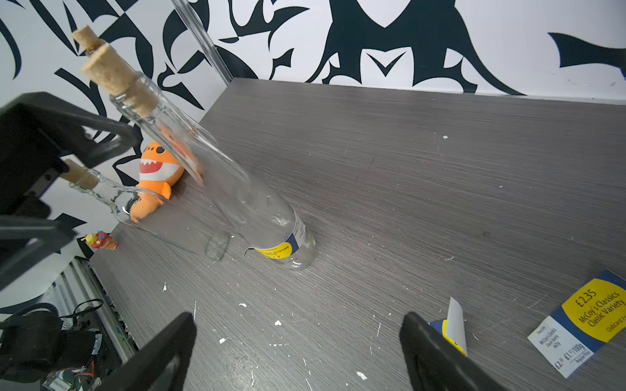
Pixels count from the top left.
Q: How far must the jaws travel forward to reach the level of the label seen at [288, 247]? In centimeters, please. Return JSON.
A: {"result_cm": 16.8}
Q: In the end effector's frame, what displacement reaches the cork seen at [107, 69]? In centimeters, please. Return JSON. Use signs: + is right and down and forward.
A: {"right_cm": -11.0, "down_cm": -9.3, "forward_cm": 7.6}
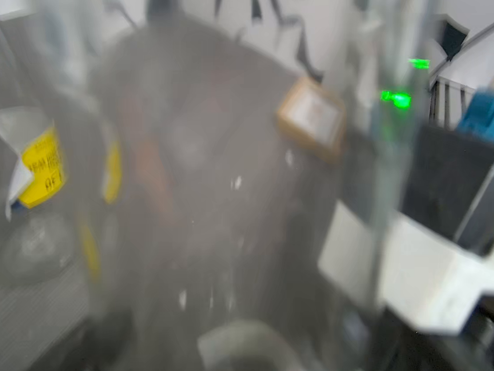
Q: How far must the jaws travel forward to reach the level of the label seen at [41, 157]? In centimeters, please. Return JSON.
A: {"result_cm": 9.8}
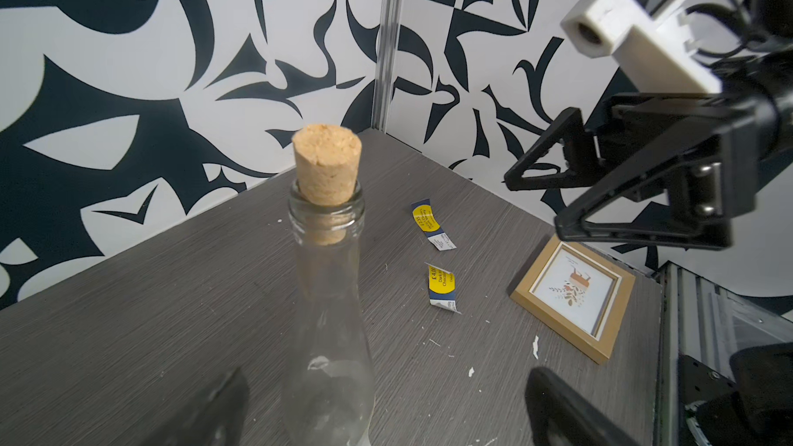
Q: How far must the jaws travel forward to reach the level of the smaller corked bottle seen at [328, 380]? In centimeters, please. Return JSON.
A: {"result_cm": 5.0}
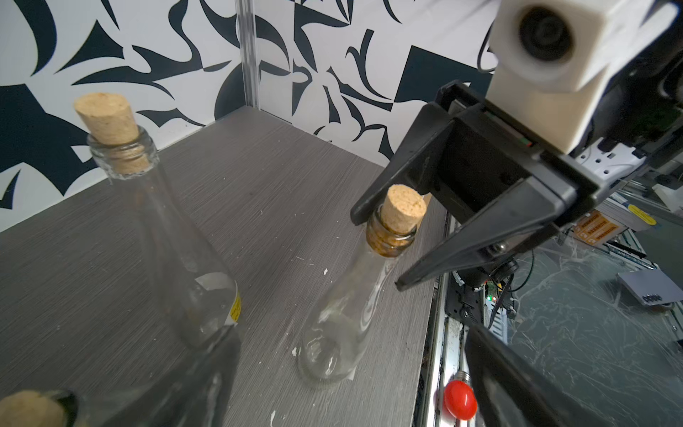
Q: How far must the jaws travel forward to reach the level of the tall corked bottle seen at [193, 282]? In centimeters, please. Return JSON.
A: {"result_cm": 10.4}
